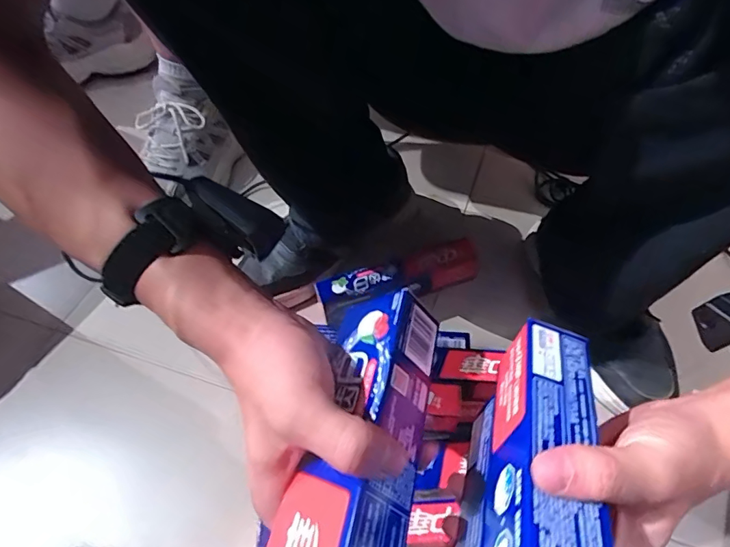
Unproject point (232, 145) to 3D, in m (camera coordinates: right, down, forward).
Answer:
(-0.201, -0.197, 0.742)

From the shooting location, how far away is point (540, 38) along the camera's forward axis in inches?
10.48

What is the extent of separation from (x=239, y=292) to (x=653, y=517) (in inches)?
9.68

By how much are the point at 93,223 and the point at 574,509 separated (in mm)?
283

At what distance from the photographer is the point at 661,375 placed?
482 millimetres

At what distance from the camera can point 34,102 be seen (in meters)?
0.281

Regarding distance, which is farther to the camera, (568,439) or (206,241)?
(206,241)

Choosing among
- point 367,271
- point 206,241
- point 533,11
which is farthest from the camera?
point 367,271

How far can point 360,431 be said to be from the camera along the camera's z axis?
207 mm

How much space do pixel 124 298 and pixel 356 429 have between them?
168mm

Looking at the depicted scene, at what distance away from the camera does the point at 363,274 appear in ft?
1.903

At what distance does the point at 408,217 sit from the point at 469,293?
14.8cm

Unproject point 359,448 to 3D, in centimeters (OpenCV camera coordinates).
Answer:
(-0.2, 7.6, 20.3)

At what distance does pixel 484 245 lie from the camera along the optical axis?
2.126 ft

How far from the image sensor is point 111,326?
0.615 m

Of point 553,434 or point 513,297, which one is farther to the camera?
point 513,297

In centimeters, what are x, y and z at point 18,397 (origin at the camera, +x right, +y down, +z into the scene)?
(-39.7, 14.4, 56.9)

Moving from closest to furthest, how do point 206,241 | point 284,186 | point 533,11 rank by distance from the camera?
point 533,11 < point 206,241 < point 284,186

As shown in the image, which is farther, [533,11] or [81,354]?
[81,354]

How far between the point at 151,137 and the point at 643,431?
27.51 inches

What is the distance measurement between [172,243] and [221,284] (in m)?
0.035

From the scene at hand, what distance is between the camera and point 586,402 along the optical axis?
24.0 cm

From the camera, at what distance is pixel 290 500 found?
23.4 cm
